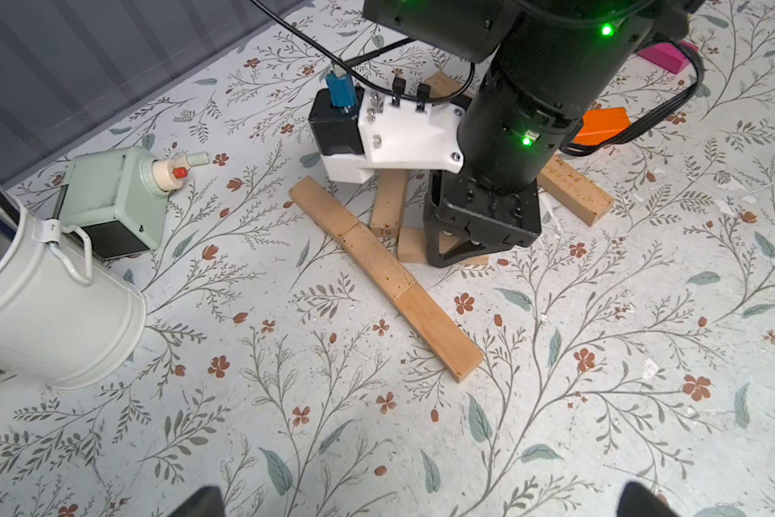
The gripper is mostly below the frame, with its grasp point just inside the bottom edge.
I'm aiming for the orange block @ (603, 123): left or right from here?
right
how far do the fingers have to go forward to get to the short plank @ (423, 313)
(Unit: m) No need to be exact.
~0.19 m
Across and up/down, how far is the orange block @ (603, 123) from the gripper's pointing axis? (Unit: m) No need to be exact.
right by 0.17 m; up by 0.04 m
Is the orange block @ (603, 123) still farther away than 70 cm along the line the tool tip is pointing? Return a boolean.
false
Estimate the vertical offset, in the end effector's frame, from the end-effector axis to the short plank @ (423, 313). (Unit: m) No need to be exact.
down by 0.07 m
